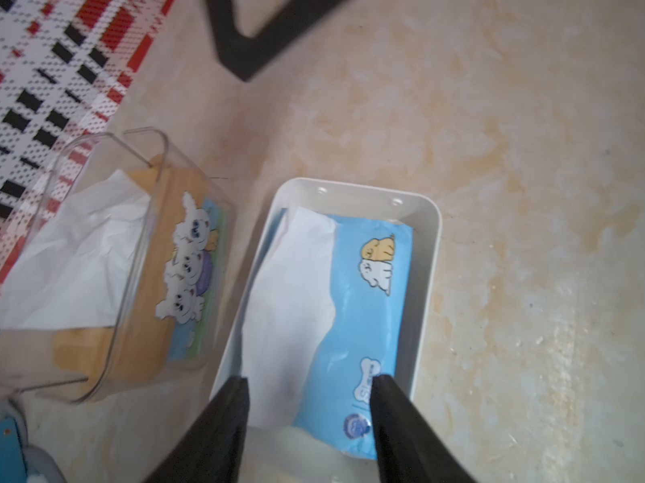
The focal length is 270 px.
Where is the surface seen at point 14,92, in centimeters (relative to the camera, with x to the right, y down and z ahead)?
(-40.5, -18.4, 32.9)

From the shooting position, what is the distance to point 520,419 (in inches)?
7.66

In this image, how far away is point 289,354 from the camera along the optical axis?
0.169 meters

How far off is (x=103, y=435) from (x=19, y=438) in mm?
102

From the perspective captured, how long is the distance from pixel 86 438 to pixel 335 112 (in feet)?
1.332

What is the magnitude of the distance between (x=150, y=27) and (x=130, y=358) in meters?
0.544

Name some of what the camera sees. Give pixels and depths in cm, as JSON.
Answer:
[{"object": "tissue pack", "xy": [367, 301], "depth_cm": 17.7}, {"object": "white sheet", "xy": [292, 292], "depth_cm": 17.7}]

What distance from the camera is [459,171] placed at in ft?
0.845

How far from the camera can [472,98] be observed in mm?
278

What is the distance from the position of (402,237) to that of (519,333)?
4.51 inches

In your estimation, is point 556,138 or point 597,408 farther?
point 556,138

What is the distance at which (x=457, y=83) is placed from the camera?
287 millimetres

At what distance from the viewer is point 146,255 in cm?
17.7

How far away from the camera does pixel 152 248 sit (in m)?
0.182

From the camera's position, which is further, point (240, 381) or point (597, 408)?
point (597, 408)

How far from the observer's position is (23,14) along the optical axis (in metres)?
0.320

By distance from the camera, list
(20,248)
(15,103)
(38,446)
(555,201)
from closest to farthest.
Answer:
(555,201), (38,446), (15,103), (20,248)

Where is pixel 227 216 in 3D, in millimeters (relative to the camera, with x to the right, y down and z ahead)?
(-99, -24, 278)
